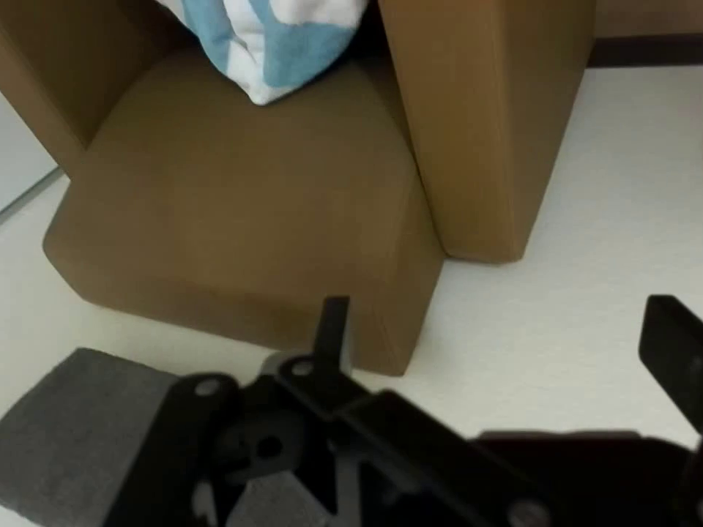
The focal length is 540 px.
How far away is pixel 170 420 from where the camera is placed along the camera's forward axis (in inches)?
3.98

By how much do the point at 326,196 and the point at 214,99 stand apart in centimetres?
26.6

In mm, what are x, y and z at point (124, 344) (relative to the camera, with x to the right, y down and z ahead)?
(-316, 113, 784)

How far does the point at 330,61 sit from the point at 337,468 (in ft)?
2.017

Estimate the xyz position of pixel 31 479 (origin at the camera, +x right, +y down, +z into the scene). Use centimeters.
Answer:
(-30.7, 20.9, 55.0)

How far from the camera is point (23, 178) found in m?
1.257

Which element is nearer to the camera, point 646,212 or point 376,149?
point 376,149

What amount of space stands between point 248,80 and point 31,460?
0.477m

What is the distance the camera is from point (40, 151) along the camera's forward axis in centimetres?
127.8

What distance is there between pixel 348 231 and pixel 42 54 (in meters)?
0.524

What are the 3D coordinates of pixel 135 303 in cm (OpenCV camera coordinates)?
(-29.6, 5.5, 77.3)

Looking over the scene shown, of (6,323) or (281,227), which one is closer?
(281,227)

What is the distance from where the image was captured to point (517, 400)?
0.561 meters

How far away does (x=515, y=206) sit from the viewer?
580 mm

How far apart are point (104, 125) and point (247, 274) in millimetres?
405

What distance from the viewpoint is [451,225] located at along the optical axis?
0.621 m

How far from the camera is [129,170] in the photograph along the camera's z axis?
0.769m

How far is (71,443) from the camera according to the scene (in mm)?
564

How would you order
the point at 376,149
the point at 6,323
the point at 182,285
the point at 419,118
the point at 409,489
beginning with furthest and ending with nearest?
the point at 6,323, the point at 182,285, the point at 376,149, the point at 419,118, the point at 409,489

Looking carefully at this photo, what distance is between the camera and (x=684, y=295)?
58.9 centimetres

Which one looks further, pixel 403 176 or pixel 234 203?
pixel 234 203

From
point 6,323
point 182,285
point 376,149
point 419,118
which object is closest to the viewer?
point 419,118

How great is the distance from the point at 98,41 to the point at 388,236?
1.899 feet
